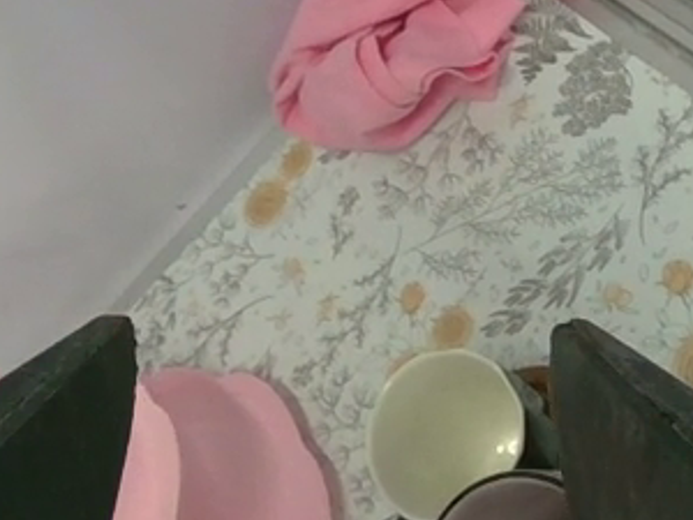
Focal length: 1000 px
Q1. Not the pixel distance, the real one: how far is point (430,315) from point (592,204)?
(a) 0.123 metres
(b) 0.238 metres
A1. a

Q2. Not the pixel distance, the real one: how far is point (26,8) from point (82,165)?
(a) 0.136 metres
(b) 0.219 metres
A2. a

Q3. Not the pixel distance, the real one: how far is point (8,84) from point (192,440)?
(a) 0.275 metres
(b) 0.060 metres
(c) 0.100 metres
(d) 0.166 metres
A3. a

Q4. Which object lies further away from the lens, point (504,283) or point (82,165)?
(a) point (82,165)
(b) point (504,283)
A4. a

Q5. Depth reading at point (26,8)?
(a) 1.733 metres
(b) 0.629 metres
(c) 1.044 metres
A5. b

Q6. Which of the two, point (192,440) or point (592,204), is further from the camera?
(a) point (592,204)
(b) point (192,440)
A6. b

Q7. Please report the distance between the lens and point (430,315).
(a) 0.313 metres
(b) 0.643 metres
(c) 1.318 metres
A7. b

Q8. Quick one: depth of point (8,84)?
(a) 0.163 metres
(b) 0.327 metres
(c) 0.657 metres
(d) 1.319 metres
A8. c

